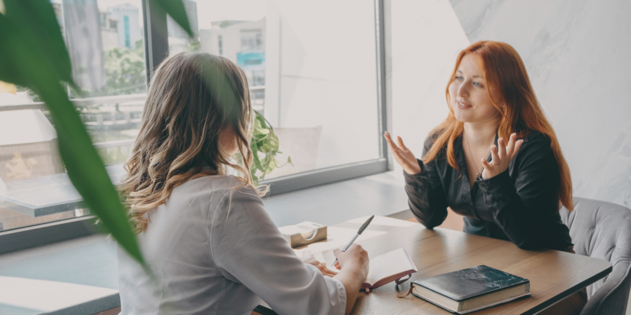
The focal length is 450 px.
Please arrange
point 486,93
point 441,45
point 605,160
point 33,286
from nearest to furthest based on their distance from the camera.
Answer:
point 33,286 < point 486,93 < point 605,160 < point 441,45

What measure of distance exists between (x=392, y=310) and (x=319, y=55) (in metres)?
2.02

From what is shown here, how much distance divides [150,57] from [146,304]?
141 cm

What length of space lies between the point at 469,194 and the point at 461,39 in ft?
4.05

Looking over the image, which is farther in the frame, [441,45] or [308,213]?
[441,45]

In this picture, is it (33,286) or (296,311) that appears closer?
(296,311)

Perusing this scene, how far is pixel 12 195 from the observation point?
172 centimetres

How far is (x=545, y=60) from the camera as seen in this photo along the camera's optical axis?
7.58 ft

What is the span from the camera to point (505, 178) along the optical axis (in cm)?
150

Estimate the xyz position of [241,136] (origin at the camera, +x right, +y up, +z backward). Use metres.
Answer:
(-0.16, 0.04, -0.96)

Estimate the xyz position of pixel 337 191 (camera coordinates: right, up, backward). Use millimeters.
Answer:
(134, -204, -2684)

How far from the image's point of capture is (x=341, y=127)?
2955 millimetres

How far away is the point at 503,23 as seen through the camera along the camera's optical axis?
244 cm

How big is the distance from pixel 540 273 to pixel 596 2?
4.96 feet

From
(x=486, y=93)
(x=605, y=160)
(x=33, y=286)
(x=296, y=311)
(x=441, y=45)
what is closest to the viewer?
(x=296, y=311)

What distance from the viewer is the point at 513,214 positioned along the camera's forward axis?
1.49 metres

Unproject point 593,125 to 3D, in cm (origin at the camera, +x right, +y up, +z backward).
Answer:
(135, 16, -219)

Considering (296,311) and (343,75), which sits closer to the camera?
(296,311)

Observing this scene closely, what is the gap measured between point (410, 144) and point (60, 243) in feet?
6.78

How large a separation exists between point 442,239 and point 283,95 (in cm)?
140

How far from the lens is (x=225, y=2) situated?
7.46 feet

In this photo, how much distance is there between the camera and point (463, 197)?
1.77 meters

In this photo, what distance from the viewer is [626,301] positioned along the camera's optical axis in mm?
1336
